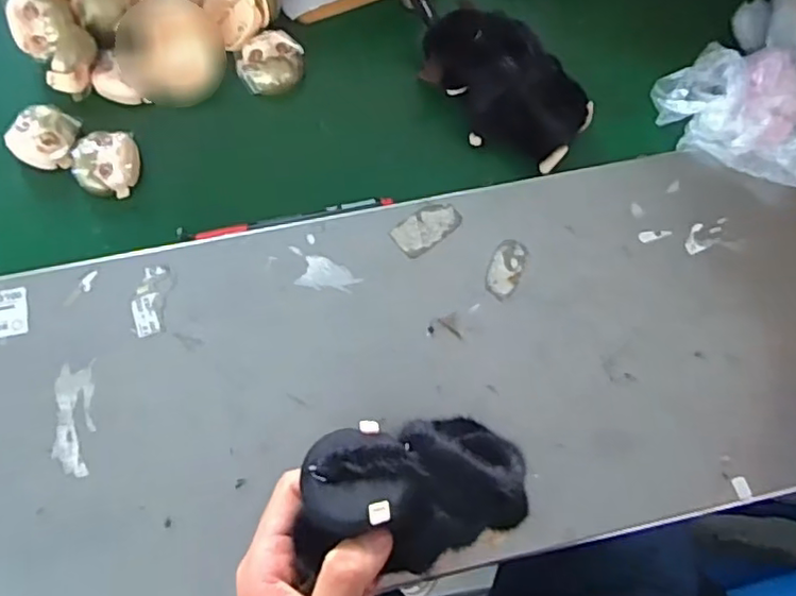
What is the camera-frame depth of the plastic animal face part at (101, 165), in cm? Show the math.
Edges: (70, 165), (142, 165)
True size across the view ≈ 5.3 cm
Apparent size = 142 - 70 = 72 px
Focal length ≈ 650 px
Distance from the camera = focal length · true size / apparent size = 650 · 5.3 / 72 = 47.8 cm
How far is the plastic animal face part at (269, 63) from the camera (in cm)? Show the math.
Edges: (235, 62), (304, 62)
True size across the view ≈ 5.5 cm
Apparent size = 304 - 235 = 69 px
Distance from the camera = focal length · true size / apparent size = 650 · 5.5 / 69 = 51.8 cm
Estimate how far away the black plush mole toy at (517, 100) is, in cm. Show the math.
Edges: (437, 17), (564, 160)
True size across the view ≈ 14.3 cm
Apparent size = √((564 - 437)² + (160 - 17)²) = 191 px
Distance from the camera = focal length · true size / apparent size = 650 · 14.3 / 191 = 48.7 cm
